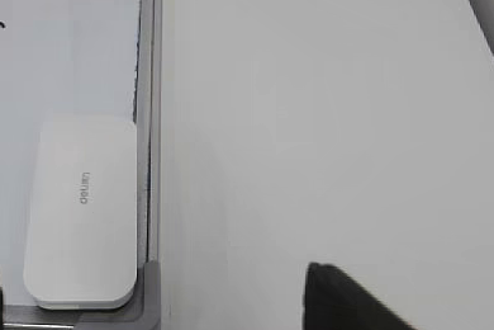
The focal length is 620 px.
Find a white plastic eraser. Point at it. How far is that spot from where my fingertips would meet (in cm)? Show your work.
Where the fingertips would meet: pixel (151, 310), depth: about 12.1 cm
White plastic eraser: pixel (81, 213), depth: about 37.2 cm
Ahead = object depth - fingertip depth = 37.2 - 12.1 = 25.1 cm
Right of the fingertips: about -4.4 cm
Down from the fingertips: about -0.5 cm
Total distance = sqrt(ahead^2 + right^2 + down^2) = sqrt(25.1^2 + (-4.4)^2 + (-0.5)^2) = 25.5 cm
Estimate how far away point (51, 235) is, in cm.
36.1
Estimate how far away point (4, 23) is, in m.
0.482
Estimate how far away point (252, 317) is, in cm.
35.6
